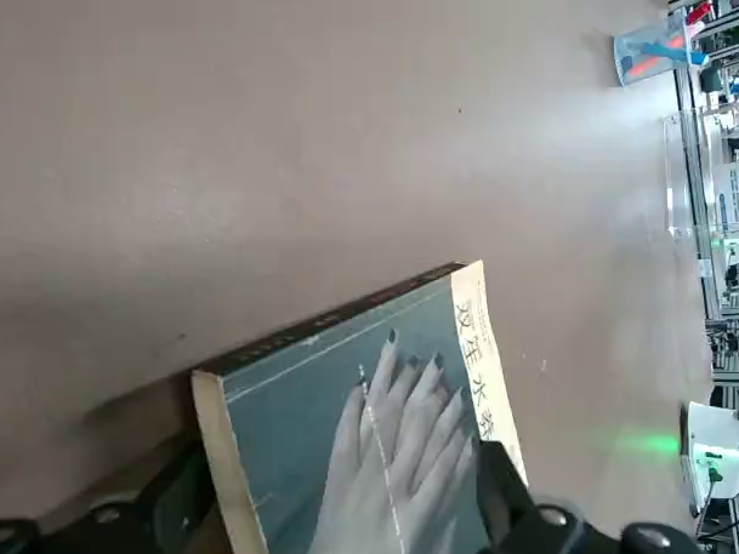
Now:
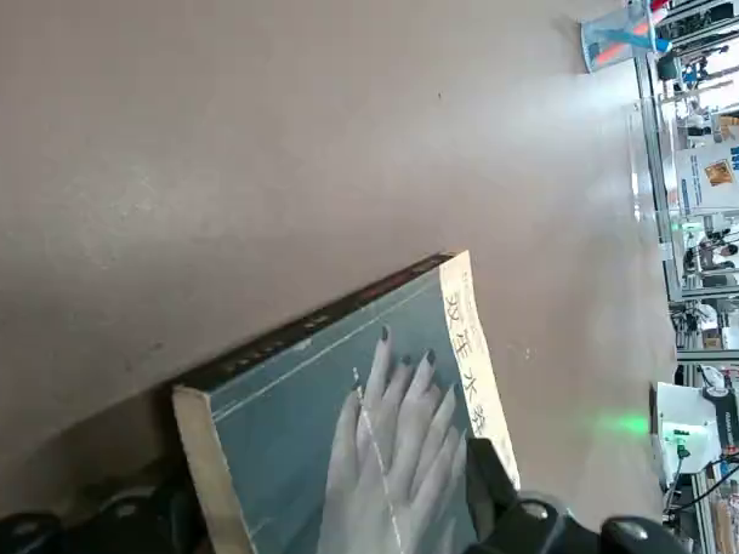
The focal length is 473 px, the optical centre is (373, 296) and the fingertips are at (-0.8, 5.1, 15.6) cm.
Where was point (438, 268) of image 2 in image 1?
[450, 276]
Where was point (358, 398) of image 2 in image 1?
[363, 393]
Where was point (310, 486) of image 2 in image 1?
[312, 471]
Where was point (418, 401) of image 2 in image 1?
[423, 402]
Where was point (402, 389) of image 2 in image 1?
[407, 389]
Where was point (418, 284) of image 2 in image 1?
[428, 290]
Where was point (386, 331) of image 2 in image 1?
[394, 333]
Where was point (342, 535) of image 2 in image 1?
[341, 519]
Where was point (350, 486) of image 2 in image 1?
[350, 475]
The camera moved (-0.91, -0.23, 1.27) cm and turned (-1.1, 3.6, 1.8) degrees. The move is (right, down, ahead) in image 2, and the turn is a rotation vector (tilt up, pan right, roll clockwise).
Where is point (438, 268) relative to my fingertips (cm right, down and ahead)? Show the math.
In image 1: (450, 276)
Lens distortion: small
Without the rotation = (450, 276) rotated by (1.1, -3.6, -1.8) degrees = (419, 265)
Disparity in x = 419 − 438 = -19 px
Pixels from centre = 419 − 373 = 46 px
Depth = (focal length × move right − pixels from centre × move ahead) / disparity = (473 × (-0.91) − 46 × 1.27) / (-19) = (-430.43 − 58.42) / (-19) = -488.85 / (-19) = 25.7 cm
Right of the camera = (x − centre x) × depth / focal length = (438 − 373) × 25.7 / 473 = 3.5 cm
Down from the camera = (y − centre y) × depth / focal length = (268 − 296) × 25.7 / 473 = -1.5 cm
Offset = (right, down, depth) − fingertips = (3.5, -1.5, 25.7) − (-0.8, 5.1, 15.6) = (4.3, -6.6, 10.1) cm
Would the fingertips close on that exact spot? no
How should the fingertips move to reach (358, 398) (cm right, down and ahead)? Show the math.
In image 1: (363, 393)
Lens distortion: small
Without the rotation = (363, 393) rotated by (1.1, -3.6, -1.8) degrees = (336, 385)
Disparity in x = 336 − 358 = -22 px
Pixels from centre = 336 − 373 = -37 px
Depth = (focal length × move right − pixels from centre × move ahead) / disparity = (473 × (-0.91) − (-37) × 1.27) / (-22) = (-430.43 − (-46.99)) / (-22) = -383.44 / (-22) = 17.4 cm
Right of the camera = (x − centre x) × depth / focal length = (358 − 373) × 17.4 / 473 = -0.6 cm
Down from the camera = (y − centre y) × depth / focal length = (398 − 296) × 17.4 / 473 = 3.8 cm
Offset = (right, down, depth) − fingertips = (-0.6, 3.8, 17.4) − (-0.8, 5.1, 15.6) = (0.2, -1.3, 1.8) cm
Would the fingertips close on that exact spot? no
